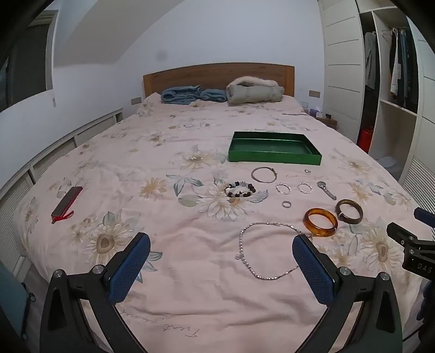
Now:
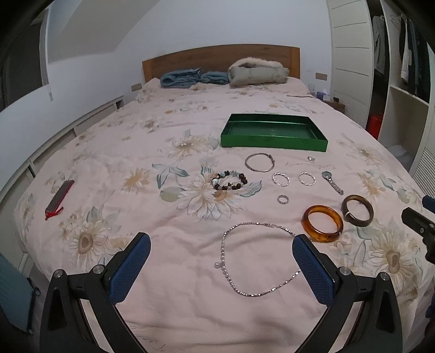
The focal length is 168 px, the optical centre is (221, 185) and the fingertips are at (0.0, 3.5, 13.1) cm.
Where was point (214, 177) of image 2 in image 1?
[226, 186]
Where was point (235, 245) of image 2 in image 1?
[251, 240]
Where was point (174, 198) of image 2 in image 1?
[193, 204]
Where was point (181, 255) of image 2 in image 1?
[204, 251]
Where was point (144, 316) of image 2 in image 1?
[173, 305]
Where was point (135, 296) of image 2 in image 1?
[162, 288]
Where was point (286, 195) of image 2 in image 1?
[288, 200]
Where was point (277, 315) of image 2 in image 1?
[292, 293]
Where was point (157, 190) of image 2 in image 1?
[175, 197]
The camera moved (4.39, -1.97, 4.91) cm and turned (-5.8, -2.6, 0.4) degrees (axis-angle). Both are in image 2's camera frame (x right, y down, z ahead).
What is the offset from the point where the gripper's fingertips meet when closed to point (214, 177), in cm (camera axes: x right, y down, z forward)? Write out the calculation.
Match in image 1: (226, 186)
Lens distortion: small
Corrected for the turn = (226, 186) rotated by (5.8, 2.6, -0.4) degrees = (234, 169)
Shift in x = 234 - 214 = 20 px
Pixels from centre = 234 - 221 = 13 px
Depth = (focal length * move right - pixels from centre * move ahead) / shift = (168 * 4.39 - 13 * 4.91) / 20 = (737.52 - 63.83) / 20 = 673.69 / 20 = 33.7 cm
Right of the camera = (x - centre x) * depth / focal length = (214 - 221) * 33.7 / 168 = -1.4 cm
Down from the camera = (y - centre y) * depth / focal length = (177 - 185) * 33.7 / 168 = -1.6 cm
From the fingertips = (right, down, depth) - fingertips = (-1.4, -1.6, 33.7) - (0.0, 3.5, 13.1) = (-1.4, -5.1, 20.6) cm
If I closed now, would that point be between the fingertips? no
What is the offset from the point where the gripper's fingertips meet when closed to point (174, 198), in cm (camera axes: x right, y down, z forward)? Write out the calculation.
Match in image 1: (193, 204)
Lens distortion: small
Corrected for the turn = (193, 204) rotated by (5.8, 2.6, -0.4) degrees = (201, 187)
Shift in x = 201 - 174 = 27 px
Pixels from centre = 201 - 221 = -20 px
Depth = (focal length * move right - pixels from centre * move ahead) / shift = (168 * 4.39 - (-20) * 4.91) / 27 = (737.52 - (-98.2)) / 27 = 835.72 / 27 = 31.0 cm
Right of the camera ~ -8.9 cm
Down from the camera ~ 2.6 cm
From the fingertips = (right, down, depth) - fingertips = (-8.9, 2.6, 31.0) - (0.0, 3.5, 13.1) = (-8.9, -0.9, 17.9) cm
If I closed now, would that point be between the fingertips? no
